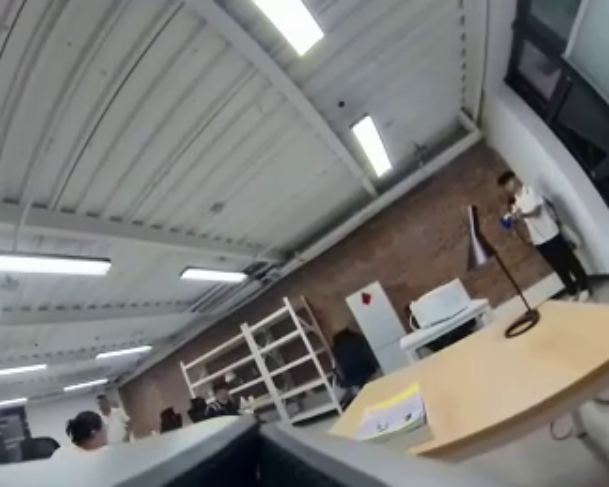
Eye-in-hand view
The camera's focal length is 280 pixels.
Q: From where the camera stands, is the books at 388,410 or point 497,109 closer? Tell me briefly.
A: Looks like the books at 388,410.
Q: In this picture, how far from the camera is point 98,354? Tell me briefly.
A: 413 centimetres.
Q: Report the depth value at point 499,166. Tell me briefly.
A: 400 centimetres from the camera.
